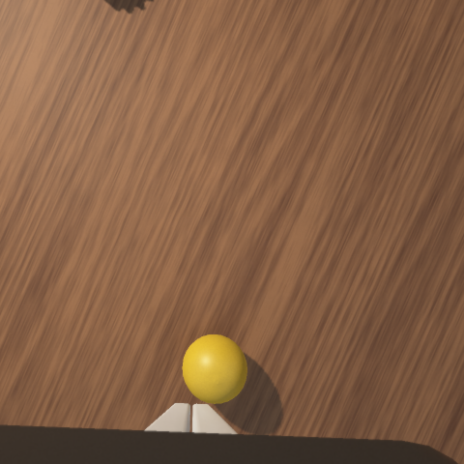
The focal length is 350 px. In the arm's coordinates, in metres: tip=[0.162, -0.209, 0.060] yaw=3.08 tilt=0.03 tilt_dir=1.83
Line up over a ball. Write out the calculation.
Ball: pixel (215, 368)
Where the gripper would land: (192, 322)
Gap right in the picture: about 0.014 m
Gap up in the picture: about -0.016 m
Picture right, in the arm's axes = (cos(yaw), sin(yaw)) = (cos(3.08), sin(3.08)) = (-0.998, 0.062)
Picture up, in the arm's axes = (-sin(yaw), cos(yaw)) = (-0.062, -0.998)
Move = gap right * picture right + gap up * picture up = 0.014 * (-0.998, 0.062) + (-0.016) * (-0.062, -0.998) = (-0.013, 0.017) m
Target = tip + move = (0.162, -0.209) + (-0.013, 0.017) = (0.149, -0.192) m
Distance to move = sqrt((-0.013)^2 + 0.017^2) = 0.021 m
Lined up before the move (within 0.02 m)? 0.021 >= 0.02, so no
